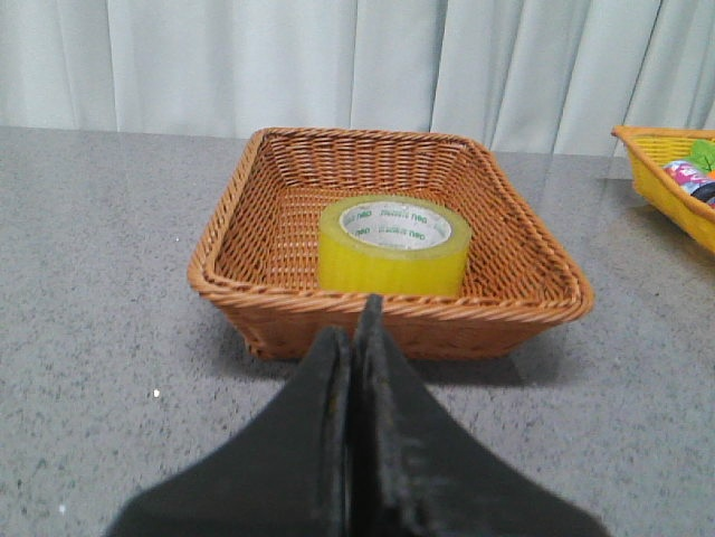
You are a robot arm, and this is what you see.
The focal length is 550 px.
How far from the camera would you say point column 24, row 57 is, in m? ~0.696 metres
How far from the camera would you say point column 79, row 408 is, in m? ~0.303 metres
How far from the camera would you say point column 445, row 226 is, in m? ~0.403 metres
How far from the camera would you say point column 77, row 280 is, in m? ~0.418 metres
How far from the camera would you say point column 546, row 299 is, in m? ~0.351 metres
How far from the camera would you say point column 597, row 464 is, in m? ~0.292 metres
